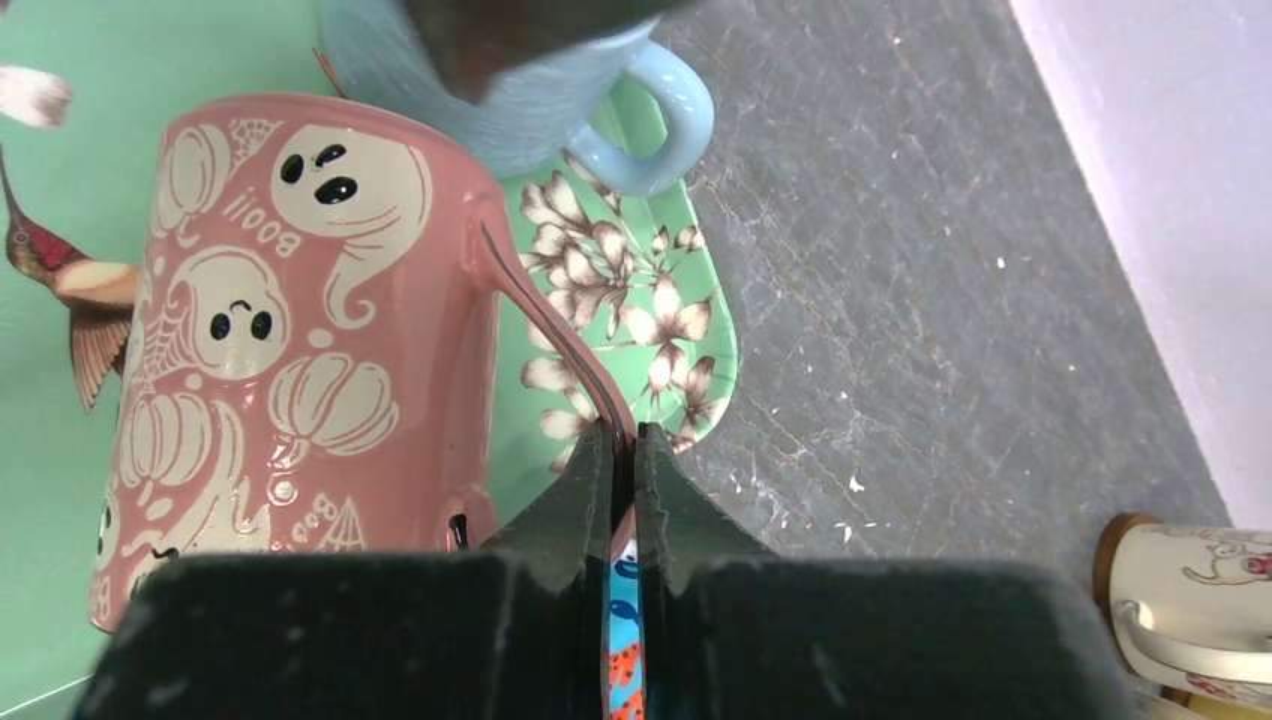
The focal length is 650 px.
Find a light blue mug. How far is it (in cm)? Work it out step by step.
Position in the image: (515, 131)
Edge pixels: (341, 86), (712, 111)
Size in pixels = sqrt((712 - 341)**2 + (111 - 86)**2) = 372 px
Actual size ~ 12.6 cm
Depth = focal length * actual size / size in pixels = 650 * 12.6 / 372 = 22.0 cm
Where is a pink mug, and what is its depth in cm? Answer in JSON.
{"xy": [302, 435], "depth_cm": 13.0}
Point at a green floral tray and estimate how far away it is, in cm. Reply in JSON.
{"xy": [615, 255], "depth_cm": 27.5}
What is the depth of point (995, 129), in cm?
44.3
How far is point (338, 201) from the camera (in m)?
0.137
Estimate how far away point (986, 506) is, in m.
0.381
